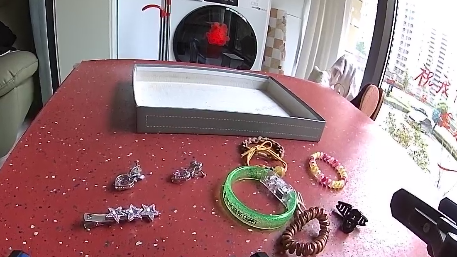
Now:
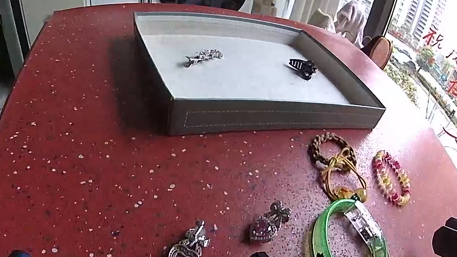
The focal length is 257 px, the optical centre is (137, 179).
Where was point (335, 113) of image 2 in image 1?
[272, 123]
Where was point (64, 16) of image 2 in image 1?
[88, 65]
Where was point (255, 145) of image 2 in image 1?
[196, 140]
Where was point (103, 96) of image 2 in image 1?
[103, 112]
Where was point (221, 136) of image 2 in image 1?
[172, 135]
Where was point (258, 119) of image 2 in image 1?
[198, 124]
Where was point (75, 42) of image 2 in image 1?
[93, 82]
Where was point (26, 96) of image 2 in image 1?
[54, 109]
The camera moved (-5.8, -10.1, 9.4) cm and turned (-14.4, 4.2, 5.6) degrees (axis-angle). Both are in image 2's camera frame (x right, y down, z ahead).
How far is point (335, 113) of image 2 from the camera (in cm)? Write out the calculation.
In image 1: (272, 123)
Lens distortion: too large to triangulate
Depth ≈ 19.5 cm
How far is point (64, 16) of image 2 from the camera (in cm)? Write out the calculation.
In image 1: (88, 65)
Lens distortion: too large to triangulate
Depth ≈ 39.2 cm
